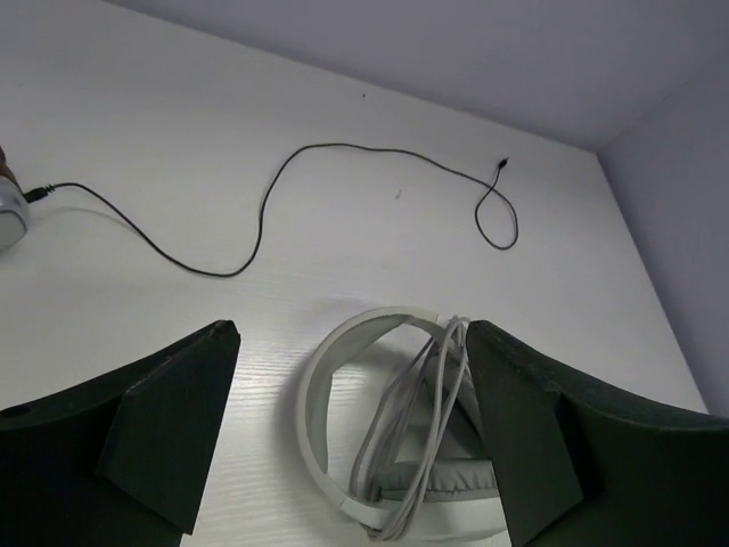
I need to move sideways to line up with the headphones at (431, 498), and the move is 49 mm to the right.
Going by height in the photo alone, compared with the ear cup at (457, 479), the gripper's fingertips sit higher.
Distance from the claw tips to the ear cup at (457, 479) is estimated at 206 mm.
